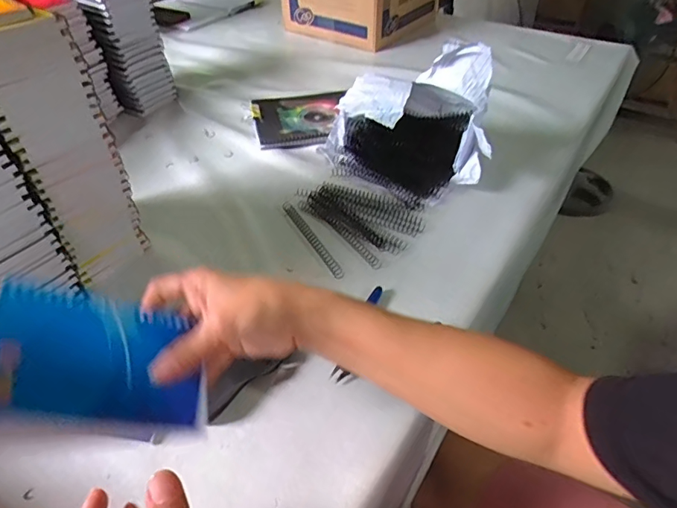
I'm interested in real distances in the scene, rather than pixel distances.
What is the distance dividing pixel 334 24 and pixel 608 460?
3.271 feet

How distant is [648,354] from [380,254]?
56.07 inches

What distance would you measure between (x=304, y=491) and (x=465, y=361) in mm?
166

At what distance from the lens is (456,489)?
1.882ft

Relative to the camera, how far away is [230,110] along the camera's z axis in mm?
816

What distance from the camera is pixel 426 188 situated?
660mm

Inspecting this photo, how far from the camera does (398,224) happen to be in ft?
1.971

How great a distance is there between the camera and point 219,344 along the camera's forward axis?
31.9cm

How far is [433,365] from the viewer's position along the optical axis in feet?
1.071

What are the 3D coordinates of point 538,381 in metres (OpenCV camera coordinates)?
(0.133, 0.085, 0.316)

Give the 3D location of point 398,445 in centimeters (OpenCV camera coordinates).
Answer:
(4.9, 15.7, 39.0)

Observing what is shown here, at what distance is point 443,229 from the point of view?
24.52 inches

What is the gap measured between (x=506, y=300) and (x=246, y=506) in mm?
405

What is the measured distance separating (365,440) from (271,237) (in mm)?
291

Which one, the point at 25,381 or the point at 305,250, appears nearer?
the point at 25,381

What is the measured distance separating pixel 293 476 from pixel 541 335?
1.370 m

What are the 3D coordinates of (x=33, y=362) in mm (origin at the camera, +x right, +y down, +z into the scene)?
(-182, 65, 283)

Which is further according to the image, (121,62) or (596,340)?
(596,340)

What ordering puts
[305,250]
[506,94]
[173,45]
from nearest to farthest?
[305,250]
[506,94]
[173,45]

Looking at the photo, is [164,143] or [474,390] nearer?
[474,390]

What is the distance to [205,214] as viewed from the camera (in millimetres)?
628

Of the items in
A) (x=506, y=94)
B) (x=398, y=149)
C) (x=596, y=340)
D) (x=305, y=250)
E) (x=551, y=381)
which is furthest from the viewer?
(x=596, y=340)

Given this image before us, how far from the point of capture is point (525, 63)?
966 mm
